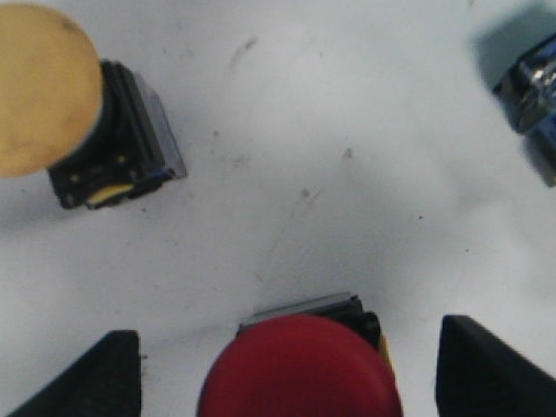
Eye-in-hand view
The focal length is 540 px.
[request] Please determine whether the spot at pixel column 488, row 145 is closer to the camera than the spot at pixel column 554, row 133. (yes/no)
[reply] No.
